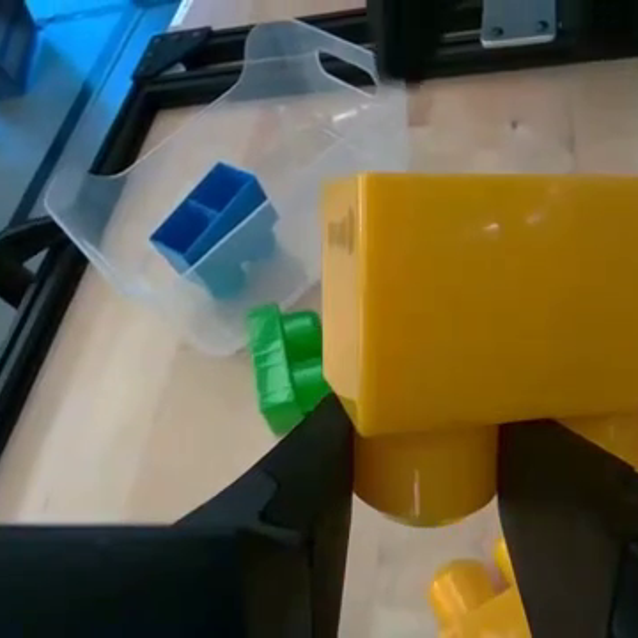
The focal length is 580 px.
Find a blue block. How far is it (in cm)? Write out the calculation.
Position in the image: (225, 197)
Edge pixels: (188, 270), (262, 191)
Size in pixels = √((262 − 188)² + (270 − 191)²) = 108 px
Actual size ≈ 6.1 cm
Depth = focal length × actual size ÷ size in pixels = 580 × 6.1 ÷ 108 = 32.8 cm
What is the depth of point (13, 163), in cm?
204.4
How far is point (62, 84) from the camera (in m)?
2.260
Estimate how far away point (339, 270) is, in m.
0.092
